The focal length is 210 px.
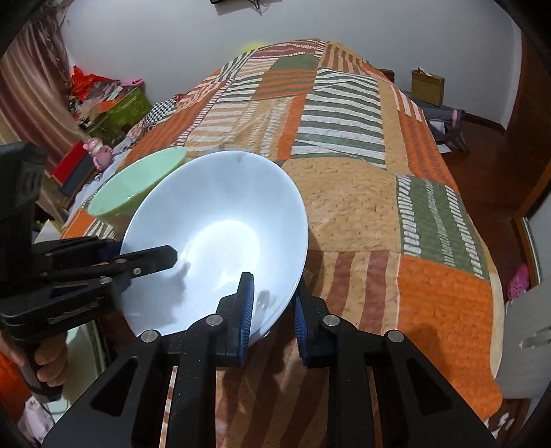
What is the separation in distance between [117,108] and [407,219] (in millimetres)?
1787

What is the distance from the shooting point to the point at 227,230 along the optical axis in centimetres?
17.3

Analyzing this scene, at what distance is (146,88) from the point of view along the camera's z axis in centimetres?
129.6

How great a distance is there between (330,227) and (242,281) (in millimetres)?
85

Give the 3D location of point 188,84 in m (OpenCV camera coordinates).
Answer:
(-0.627, -1.123, 1.294)

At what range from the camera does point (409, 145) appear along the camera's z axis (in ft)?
0.798

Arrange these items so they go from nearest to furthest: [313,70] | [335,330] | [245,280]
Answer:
[335,330]
[245,280]
[313,70]

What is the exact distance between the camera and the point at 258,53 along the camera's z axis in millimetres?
446

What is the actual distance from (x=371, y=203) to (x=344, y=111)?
19.3 centimetres

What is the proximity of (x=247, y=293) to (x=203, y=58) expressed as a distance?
1659mm

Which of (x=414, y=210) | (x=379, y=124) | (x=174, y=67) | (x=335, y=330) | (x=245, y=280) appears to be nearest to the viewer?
(x=335, y=330)

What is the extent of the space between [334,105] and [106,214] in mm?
336

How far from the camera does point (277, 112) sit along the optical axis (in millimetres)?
300

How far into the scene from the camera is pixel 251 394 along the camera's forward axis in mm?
99

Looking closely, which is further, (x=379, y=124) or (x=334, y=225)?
(x=379, y=124)

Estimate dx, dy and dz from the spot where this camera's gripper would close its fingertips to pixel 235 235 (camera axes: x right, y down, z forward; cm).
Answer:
(-2.9, -3.1, 4.0)

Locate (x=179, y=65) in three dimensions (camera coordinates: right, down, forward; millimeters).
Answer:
(-669, -1226, 1136)

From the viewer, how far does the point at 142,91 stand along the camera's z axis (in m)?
1.281

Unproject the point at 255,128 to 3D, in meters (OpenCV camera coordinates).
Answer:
(-0.021, -0.154, 0.300)

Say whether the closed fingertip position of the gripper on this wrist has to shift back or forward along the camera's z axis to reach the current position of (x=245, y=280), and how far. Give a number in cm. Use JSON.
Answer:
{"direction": "back", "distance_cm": 2.2}

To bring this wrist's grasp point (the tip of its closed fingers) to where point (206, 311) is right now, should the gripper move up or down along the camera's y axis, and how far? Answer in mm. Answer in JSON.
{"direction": "down", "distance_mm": 24}

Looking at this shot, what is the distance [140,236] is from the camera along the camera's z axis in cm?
15.4

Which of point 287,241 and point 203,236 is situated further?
point 203,236

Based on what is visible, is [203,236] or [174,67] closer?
[203,236]

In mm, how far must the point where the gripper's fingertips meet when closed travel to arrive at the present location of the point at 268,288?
5

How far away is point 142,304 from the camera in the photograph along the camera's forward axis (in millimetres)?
129

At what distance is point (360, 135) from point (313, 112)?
80mm
